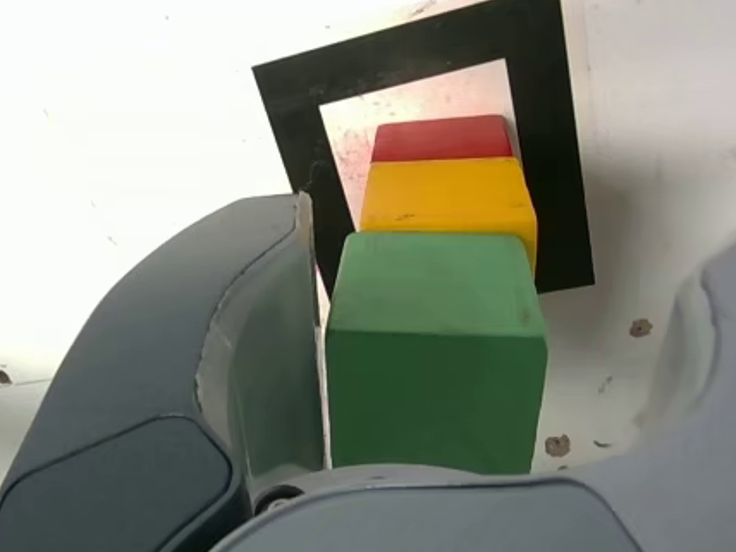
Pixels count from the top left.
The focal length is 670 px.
For the point at [33, 217] and the yellow cube at [444, 202], whose distance to the camera is larger? Use a full sentence.
Answer: Between the yellow cube at [444, 202] and the point at [33, 217], the one that lies farther from the camera is the point at [33, 217].
Depth to the point at [317, 212], please. Use a full sentence.
Answer: Looking through the camera, the point at [317, 212] is about 0.245 m away.
how far is it the point at [277, 42] to the point at [317, 212]
Use a full sentence.
Answer: A string stretched from the point at [277, 42] to the point at [317, 212] would measure 0.062 m.
In this picture, how far from the camera is the point at [128, 141]? Use a full sentence.
Answer: The photo places the point at [128, 141] at a depth of 0.235 m.
Could you check if the point at [277, 42] is closer to the camera than 0.092 m? (Y/N)
Answer: N
Tell me the distance between the yellow cube at [444, 202] and the point at [128, 141]. Reply in plain English.
Answer: Straight-line distance, the yellow cube at [444, 202] to the point at [128, 141]: 0.127 m.
Of the point at [250, 6] and the point at [93, 528], which sits deeper in the scene? Use a full sentence.
Answer: Between the point at [93, 528] and the point at [250, 6], the one that lies farther from the camera is the point at [250, 6].
Give me the direct distance from the point at [93, 528] to the point at [425, 7]. Use a full sentence.
Answer: The distance from the point at [93, 528] to the point at [425, 7] is 0.184 m.
